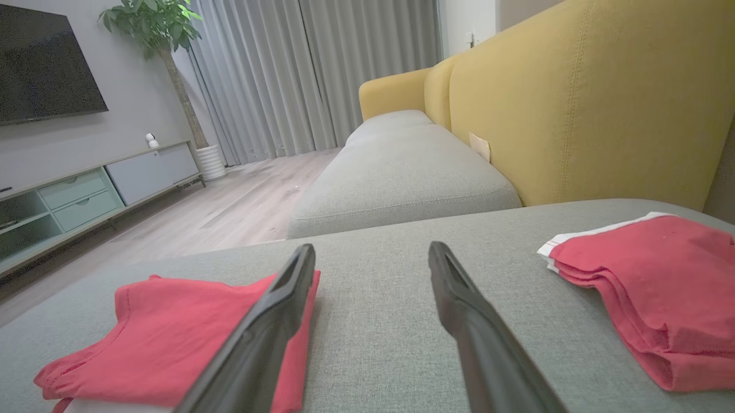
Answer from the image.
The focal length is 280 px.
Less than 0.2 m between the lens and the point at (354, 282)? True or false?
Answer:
False
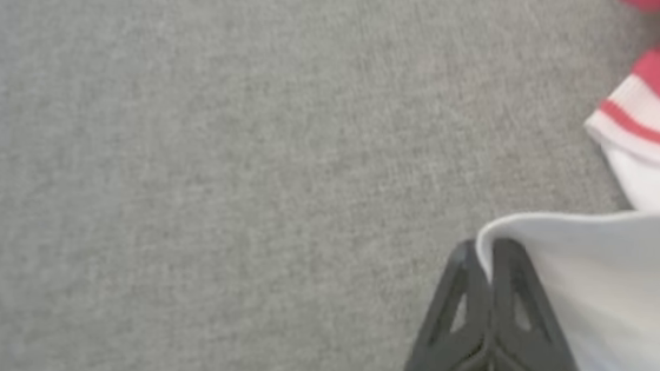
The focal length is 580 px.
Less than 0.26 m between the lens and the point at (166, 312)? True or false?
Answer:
True
